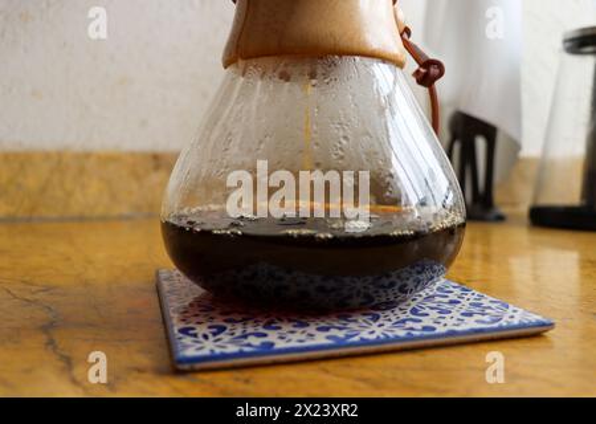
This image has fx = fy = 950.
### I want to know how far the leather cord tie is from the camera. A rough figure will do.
It's about 0.42 metres away.

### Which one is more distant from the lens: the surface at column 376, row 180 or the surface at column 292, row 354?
The surface at column 376, row 180 lies farther out.

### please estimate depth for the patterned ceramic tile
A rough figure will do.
I'd say 0.36 metres.

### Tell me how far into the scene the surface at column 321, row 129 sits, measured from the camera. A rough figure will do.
0.40 metres or so.

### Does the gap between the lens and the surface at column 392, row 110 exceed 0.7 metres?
no

